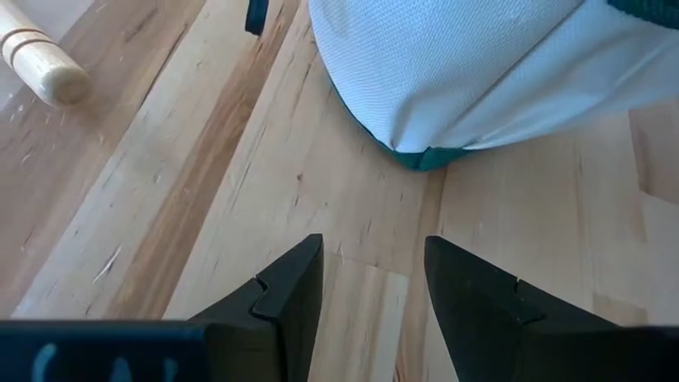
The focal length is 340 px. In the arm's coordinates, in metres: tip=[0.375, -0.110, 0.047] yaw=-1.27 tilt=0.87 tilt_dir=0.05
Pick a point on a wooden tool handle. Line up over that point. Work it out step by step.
Wooden tool handle: at (44, 65)
Going straight down, the gripper lands at: (340, 282)
Gap right in the picture ≈ -0.116 m
Gap up in the picture ≈ 0.061 m
Picture right, in the arm's axes = (cos(yaw), sin(yaw)) = (cos(-1.27), sin(-1.27)) = (0.296, -0.955)
Picture up, in the arm's axes = (-sin(yaw), cos(yaw)) = (0.955, 0.296)
Move = gap right · picture right + gap up · picture up = -0.116 · (0.296, -0.955) + 0.061 · (0.955, 0.296) = (0.024, 0.129) m
Target = tip + move = (0.375, -0.110) + (0.024, 0.129) = (0.399, 0.019) m
Length of the move = √(0.024² + 0.129²) = 0.131 m
Lined up already (within 0.02 m)? 0.131 ≥ 0.02, so no
